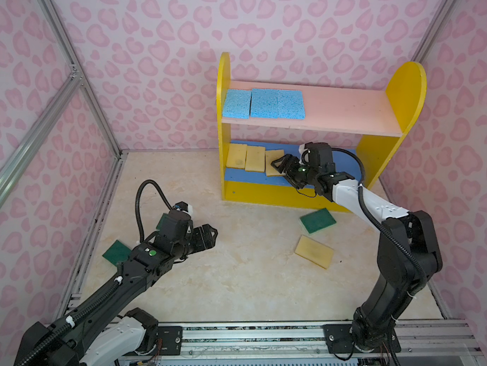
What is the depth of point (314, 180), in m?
0.72
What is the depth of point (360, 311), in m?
0.67
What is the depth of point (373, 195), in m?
0.59
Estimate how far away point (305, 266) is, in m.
0.89
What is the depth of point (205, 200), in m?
1.06
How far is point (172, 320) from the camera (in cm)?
79.8
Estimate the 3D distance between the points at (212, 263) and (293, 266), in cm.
27.2
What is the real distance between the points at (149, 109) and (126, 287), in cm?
77.4
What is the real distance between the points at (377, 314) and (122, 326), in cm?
58.7
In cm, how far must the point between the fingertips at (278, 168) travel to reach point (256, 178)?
8.4
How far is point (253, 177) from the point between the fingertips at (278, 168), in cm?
9.3
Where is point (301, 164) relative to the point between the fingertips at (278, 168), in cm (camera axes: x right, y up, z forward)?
5.5, 1.1, -9.7
